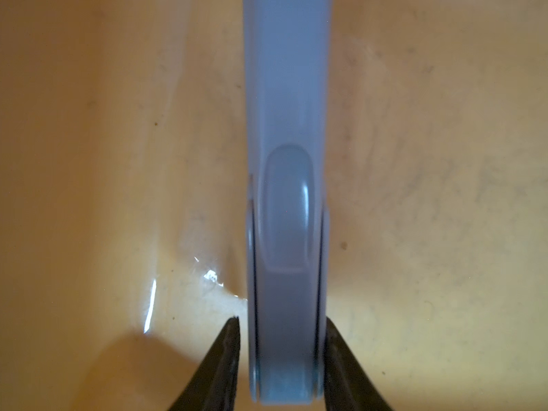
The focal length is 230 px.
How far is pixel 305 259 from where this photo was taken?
0.237 feet

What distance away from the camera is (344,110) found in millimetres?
95

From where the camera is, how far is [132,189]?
9.7 centimetres

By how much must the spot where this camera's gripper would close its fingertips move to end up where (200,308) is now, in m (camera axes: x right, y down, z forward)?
(-0.037, -0.003, 0.016)

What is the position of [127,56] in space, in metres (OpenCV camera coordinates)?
(-0.055, -0.052, 0.086)

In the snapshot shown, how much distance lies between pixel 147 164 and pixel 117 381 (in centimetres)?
10.5

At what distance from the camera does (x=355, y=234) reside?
0.354 feet

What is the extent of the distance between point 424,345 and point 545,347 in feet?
0.241

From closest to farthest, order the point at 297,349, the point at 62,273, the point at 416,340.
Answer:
the point at 297,349 < the point at 62,273 < the point at 416,340

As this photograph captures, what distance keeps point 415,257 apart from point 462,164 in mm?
46

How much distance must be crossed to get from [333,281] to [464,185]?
0.242 feet

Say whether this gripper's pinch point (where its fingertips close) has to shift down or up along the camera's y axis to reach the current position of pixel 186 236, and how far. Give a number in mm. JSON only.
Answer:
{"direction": "up", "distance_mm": 36}

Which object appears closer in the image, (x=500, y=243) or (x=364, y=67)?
(x=364, y=67)

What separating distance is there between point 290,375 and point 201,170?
0.080 meters

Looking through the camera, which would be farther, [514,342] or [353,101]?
[514,342]

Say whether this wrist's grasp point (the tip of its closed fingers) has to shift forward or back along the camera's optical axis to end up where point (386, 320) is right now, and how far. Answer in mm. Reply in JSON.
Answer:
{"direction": "forward", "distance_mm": 24}

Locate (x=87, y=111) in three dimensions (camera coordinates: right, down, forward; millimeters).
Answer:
(-72, -34, 89)

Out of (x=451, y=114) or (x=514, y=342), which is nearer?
(x=451, y=114)

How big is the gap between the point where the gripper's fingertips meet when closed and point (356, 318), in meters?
0.048

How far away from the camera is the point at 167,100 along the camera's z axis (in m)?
0.090

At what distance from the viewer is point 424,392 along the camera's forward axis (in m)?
0.134

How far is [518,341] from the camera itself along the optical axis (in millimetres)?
129

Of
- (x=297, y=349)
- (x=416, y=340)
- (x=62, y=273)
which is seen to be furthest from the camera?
(x=416, y=340)

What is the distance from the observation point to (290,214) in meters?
0.069

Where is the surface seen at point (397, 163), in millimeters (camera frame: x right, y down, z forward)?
(55, -18, 101)

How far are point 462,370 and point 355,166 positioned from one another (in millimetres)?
131

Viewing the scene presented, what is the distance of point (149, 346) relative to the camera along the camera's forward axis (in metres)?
0.115
